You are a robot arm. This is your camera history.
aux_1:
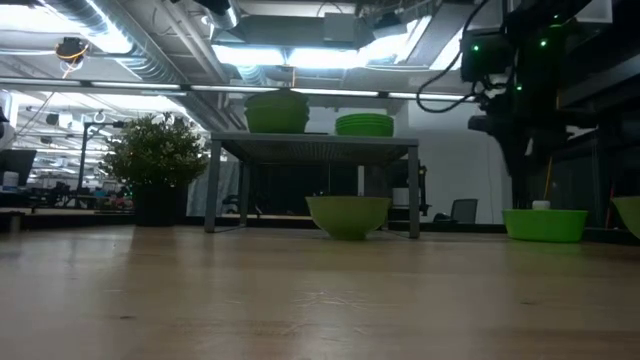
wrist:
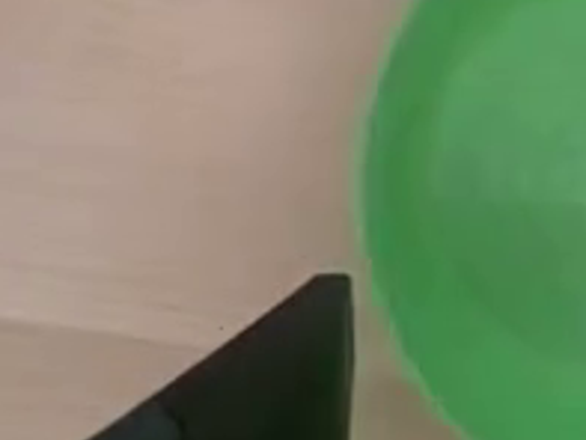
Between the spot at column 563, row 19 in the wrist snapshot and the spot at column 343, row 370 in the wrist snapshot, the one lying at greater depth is the spot at column 563, row 19 in the wrist snapshot.
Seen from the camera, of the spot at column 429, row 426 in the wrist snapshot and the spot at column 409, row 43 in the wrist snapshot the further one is the spot at column 429, row 426 in the wrist snapshot.
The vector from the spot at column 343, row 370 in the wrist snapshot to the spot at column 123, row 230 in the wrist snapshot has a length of 13.0 cm.
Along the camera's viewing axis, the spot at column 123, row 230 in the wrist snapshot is 21.1 cm out.
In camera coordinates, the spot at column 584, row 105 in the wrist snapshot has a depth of 20.4 cm.
